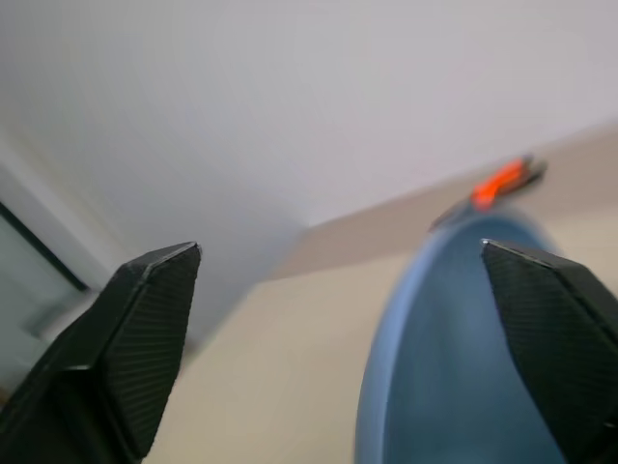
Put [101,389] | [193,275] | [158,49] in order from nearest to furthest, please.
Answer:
[101,389]
[193,275]
[158,49]

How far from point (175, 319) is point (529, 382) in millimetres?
78

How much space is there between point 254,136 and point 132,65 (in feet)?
1.071

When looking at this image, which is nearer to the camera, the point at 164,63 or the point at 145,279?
the point at 145,279

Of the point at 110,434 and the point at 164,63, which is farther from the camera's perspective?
the point at 164,63

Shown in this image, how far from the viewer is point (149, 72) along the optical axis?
84.9 centimetres

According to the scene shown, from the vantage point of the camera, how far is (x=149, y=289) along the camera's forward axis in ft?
0.228

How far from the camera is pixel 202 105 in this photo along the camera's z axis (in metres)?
0.848

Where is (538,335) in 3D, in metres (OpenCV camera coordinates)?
(0.049, 0.022, 0.079)

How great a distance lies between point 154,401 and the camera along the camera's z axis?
0.232 feet

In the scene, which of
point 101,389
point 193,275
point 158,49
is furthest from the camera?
point 158,49

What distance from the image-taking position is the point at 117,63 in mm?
865

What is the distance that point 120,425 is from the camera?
0.062 metres

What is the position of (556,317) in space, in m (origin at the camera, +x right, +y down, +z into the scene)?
(0.048, 0.016, 0.072)

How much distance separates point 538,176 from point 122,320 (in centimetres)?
56.6

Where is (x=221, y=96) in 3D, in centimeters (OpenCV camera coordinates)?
(-17.7, -29.2, 81.8)

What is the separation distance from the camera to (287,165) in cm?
84.2

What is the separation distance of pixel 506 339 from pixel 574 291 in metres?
0.029

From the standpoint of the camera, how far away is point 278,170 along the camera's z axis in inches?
33.80

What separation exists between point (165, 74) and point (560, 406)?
92.8cm

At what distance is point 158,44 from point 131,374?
900 mm

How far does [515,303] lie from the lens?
0.088 m

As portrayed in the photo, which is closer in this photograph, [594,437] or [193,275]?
[594,437]
